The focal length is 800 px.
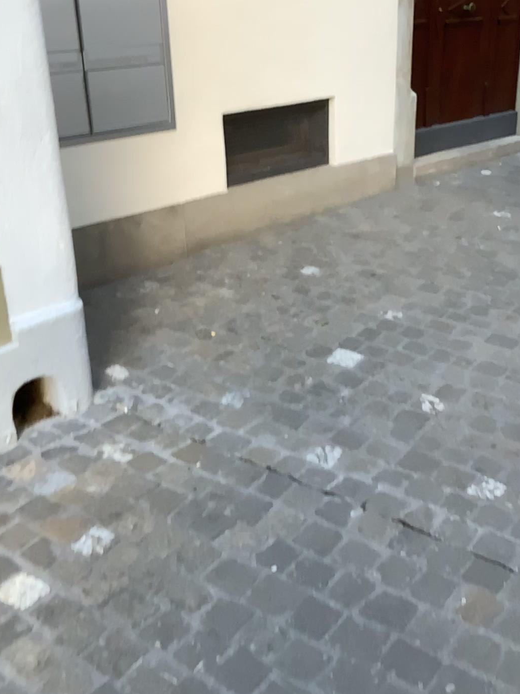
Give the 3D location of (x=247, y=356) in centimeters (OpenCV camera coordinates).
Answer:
(-5, 3, 293)

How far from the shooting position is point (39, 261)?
2.37 metres

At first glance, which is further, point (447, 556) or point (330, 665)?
point (447, 556)

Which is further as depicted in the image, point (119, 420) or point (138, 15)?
point (138, 15)

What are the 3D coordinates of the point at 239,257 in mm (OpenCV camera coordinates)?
(-95, -423, 3812)

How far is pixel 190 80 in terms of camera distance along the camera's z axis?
357 centimetres

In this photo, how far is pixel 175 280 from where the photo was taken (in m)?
3.58

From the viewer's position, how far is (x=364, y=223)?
13.9 ft

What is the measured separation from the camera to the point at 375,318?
3164 mm

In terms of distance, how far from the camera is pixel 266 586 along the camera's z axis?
1860 millimetres

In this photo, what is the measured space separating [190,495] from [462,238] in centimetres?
235

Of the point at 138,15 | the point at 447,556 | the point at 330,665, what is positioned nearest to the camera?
the point at 330,665

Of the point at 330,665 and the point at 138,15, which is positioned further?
the point at 138,15

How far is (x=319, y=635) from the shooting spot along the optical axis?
1721mm

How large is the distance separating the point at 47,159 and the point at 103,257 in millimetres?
1188

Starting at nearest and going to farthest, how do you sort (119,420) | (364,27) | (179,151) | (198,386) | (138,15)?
1. (119,420)
2. (198,386)
3. (138,15)
4. (179,151)
5. (364,27)

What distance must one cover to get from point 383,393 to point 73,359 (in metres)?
1.00

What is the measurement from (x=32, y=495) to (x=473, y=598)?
1172 mm

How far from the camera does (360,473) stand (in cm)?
226

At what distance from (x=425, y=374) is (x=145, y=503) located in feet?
3.58

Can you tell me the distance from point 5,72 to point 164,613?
4.66 feet

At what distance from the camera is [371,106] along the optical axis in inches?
176

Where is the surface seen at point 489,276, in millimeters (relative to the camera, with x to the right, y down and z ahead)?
(1014, -311, 3513)
